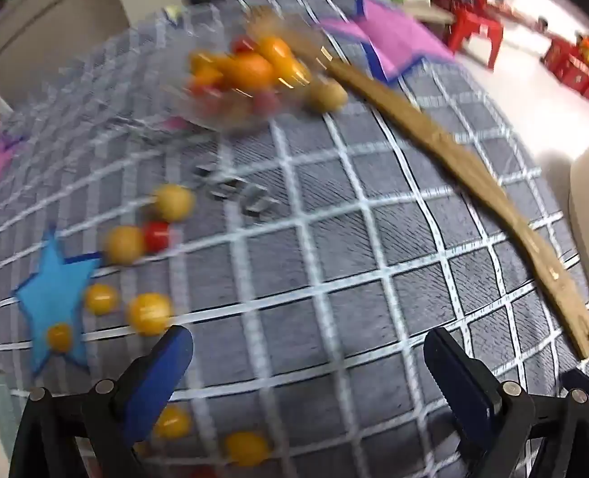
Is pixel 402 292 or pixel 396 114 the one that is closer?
pixel 402 292

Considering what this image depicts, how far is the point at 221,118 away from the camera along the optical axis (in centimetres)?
15.9

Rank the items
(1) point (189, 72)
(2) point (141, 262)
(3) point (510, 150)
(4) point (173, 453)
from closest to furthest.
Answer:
(4) point (173, 453) < (2) point (141, 262) < (3) point (510, 150) < (1) point (189, 72)

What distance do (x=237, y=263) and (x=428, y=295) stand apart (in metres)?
0.091

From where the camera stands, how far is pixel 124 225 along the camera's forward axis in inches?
5.27

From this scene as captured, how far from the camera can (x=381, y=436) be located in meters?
0.096

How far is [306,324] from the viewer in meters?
0.115

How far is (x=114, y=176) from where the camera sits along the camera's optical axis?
5.74 inches

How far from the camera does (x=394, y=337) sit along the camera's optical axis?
0.112 metres

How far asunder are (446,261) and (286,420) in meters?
0.106

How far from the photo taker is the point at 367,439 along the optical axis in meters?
0.096

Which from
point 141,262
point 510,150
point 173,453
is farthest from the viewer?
point 510,150

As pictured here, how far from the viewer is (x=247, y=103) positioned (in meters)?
0.146

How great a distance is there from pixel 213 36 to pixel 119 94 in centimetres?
10.1

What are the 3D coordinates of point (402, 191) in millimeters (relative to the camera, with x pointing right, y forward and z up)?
(57, 138, 25)

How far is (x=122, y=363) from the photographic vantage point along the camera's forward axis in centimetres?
10.8

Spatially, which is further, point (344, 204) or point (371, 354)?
point (344, 204)

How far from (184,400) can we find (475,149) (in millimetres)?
220

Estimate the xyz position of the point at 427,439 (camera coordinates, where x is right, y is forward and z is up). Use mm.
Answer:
(61, 93, -93)

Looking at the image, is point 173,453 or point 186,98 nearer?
point 173,453

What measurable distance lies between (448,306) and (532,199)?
0.108 metres

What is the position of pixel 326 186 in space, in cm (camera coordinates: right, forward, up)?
(1.6, 13.9, 2.7)

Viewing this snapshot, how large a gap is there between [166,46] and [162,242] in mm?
217
